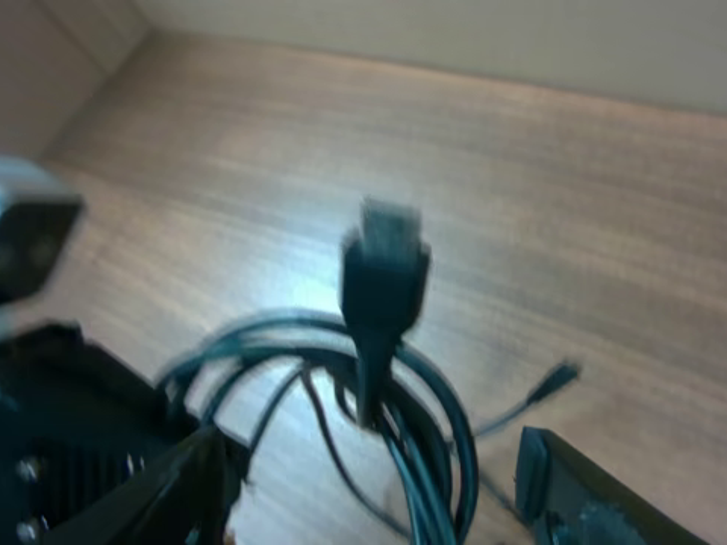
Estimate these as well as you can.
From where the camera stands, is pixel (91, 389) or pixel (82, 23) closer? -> pixel (91, 389)
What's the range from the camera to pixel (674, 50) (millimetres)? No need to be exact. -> 394 mm
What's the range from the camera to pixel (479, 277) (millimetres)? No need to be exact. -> 427 mm
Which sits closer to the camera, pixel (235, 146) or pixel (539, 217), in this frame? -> pixel (539, 217)
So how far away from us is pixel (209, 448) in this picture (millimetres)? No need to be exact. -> 87 mm
